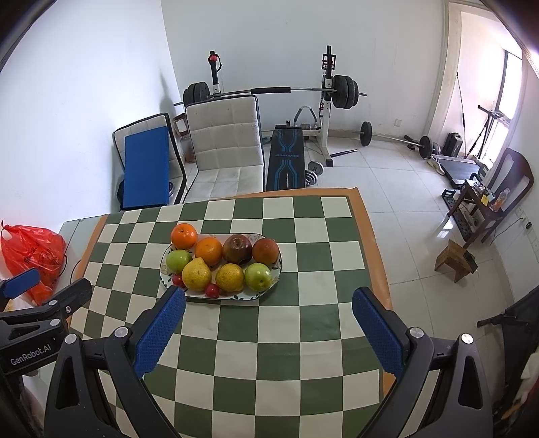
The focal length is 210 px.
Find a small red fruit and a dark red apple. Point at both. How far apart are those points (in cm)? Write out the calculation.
Small red fruit: pixel (212, 289), depth ≈ 37.6 cm
Dark red apple: pixel (236, 248), depth ≈ 41.2 cm
Offset in the image plane ≈ 8.8 cm
Depth offset = 41.2 - 37.6 = 3.6 cm
Distance = √(offset in the image plane² + depth offset²) = √(8.8² + 3.6²) = 9.5 cm
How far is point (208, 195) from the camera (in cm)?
104.9
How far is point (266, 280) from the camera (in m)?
0.376
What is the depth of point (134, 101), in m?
1.067
